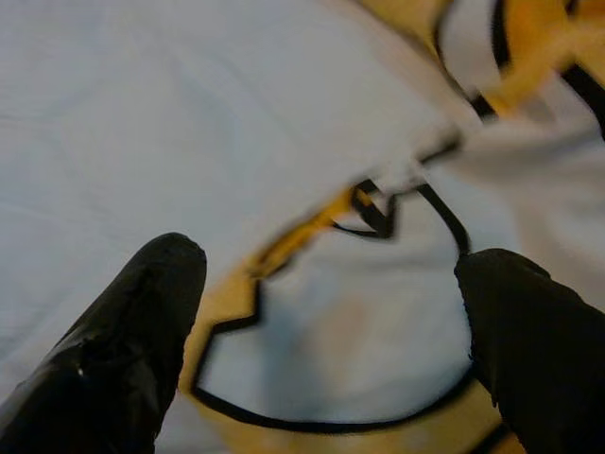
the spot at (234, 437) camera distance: 0.16 m
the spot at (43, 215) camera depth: 0.21 m
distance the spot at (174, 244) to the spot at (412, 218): 0.11 m
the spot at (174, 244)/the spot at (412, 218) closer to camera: the spot at (174, 244)
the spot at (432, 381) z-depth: 0.15 m
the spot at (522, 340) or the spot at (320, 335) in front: the spot at (522, 340)
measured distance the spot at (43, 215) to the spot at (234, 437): 0.15 m
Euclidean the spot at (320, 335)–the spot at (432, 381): 0.05 m
